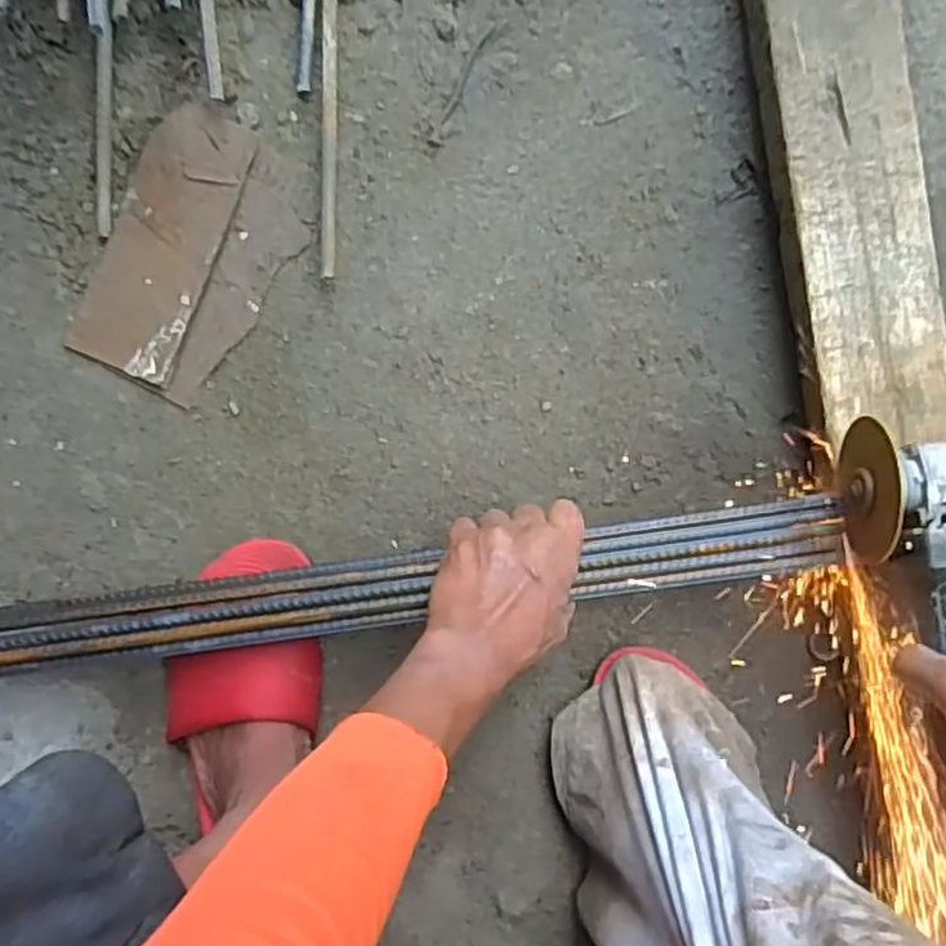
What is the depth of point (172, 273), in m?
0.575
